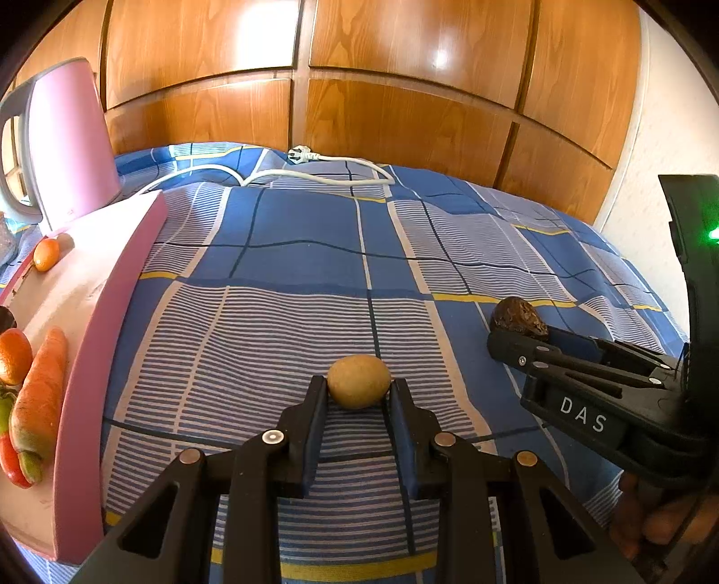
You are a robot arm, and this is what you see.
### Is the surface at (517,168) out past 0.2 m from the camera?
yes

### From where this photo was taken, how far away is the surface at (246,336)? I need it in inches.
Roughly 5.4 in from the viewpoint.

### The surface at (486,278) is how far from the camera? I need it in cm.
It's 21.4 cm away.

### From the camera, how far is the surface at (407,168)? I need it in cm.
39.0 cm from the camera.

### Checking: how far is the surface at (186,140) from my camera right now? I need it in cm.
32.6 cm, roughly.

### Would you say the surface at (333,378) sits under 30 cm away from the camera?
yes

